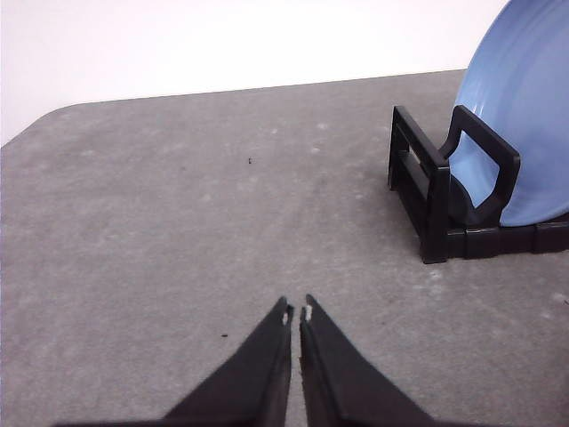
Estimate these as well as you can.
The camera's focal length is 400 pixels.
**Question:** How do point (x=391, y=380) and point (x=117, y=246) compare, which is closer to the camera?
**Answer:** point (x=391, y=380)

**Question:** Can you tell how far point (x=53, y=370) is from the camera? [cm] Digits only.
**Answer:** 24.8

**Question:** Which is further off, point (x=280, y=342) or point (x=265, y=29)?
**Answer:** point (x=265, y=29)

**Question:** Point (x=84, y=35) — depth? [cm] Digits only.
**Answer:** 64.7

